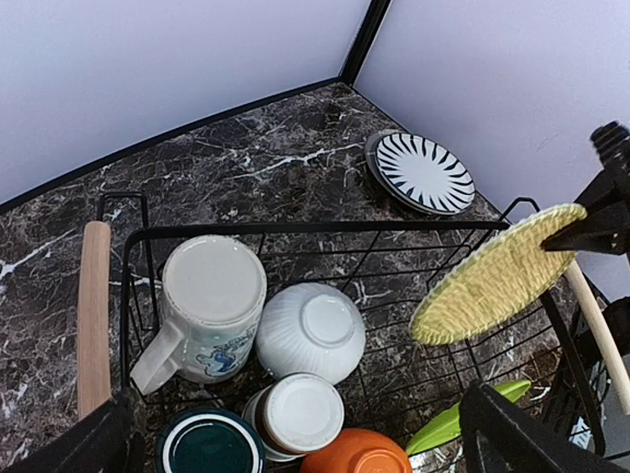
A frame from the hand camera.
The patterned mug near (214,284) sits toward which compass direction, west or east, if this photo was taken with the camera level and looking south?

east

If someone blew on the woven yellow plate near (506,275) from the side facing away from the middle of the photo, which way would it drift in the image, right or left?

left

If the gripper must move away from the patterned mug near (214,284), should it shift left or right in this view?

right

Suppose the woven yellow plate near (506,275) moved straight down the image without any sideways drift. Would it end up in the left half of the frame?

no

